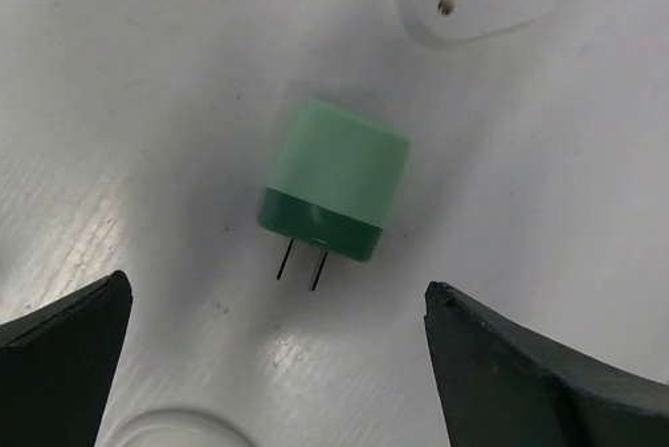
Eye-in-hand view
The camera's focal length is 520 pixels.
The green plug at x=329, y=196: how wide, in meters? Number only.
0.04
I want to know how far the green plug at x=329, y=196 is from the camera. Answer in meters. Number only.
0.17
